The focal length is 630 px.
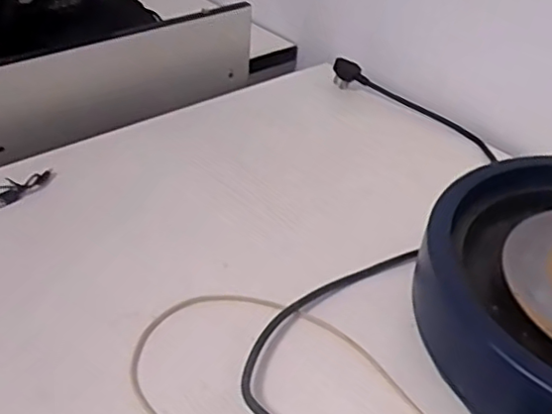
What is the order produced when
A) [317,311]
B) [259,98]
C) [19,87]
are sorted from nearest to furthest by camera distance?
[317,311]
[19,87]
[259,98]

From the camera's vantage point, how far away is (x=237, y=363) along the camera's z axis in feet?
1.491

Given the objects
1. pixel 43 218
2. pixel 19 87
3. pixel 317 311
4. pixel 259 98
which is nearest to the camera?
pixel 317 311

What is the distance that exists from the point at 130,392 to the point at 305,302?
154 mm

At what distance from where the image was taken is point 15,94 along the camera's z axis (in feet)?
2.234

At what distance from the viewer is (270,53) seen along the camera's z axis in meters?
0.900

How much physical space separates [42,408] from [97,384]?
3.9 centimetres

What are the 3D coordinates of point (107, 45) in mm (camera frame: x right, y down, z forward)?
(-191, -183, 717)

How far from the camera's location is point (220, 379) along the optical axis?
0.448 meters

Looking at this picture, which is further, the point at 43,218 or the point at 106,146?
the point at 106,146

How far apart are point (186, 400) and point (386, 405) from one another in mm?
143

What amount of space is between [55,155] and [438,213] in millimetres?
409

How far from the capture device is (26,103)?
69.1 centimetres

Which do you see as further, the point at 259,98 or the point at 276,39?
the point at 276,39

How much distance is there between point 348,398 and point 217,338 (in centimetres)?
10.6

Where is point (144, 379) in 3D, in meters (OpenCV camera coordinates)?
(-0.095, 0.124, 0.459)

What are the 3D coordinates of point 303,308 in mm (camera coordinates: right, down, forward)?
(23, 82, 516)

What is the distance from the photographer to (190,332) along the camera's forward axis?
490mm

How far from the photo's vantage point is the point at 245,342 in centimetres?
47.3

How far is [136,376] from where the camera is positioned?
459 millimetres

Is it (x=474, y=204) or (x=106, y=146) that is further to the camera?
(x=106, y=146)

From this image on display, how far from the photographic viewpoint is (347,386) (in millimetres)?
469

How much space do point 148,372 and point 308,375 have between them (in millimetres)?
118
